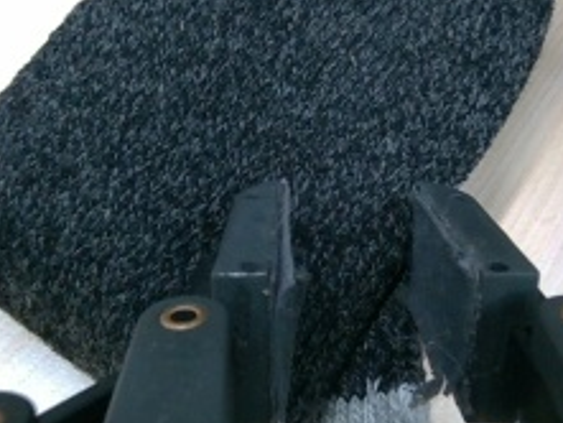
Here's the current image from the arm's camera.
| the surface at <485, 299> z distance from camera | 7.2 cm |
| the surface at <396, 143> z distance from camera | 11.9 cm |
| the surface at <199, 358> z distance from camera | 6.4 cm |
| the sock at pixel <250, 75> z distance from camera | 12.6 cm |
| the surface at <482, 352> z distance from camera | 7.4 cm |
| the surface at <538, 406> z distance from camera | 7.0 cm |
